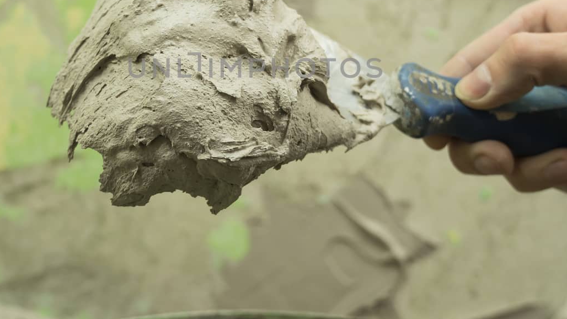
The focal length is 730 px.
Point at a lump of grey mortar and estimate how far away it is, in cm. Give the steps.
Pixel: (191, 96)
Endpoints: (61, 69), (326, 80)
Size in pixels = sqrt((326 - 61)**2 + (80 - 69)**2) = 265 px
Actual size ~ 11.2 cm
Distance from the camera = focal length * actual size / size in pixels = 730 * 11.2 / 265 = 30.9 cm
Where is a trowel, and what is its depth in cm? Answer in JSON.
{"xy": [463, 122], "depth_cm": 37.4}
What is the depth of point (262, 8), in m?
0.31
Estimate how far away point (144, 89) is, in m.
0.29
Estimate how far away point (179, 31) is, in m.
0.30
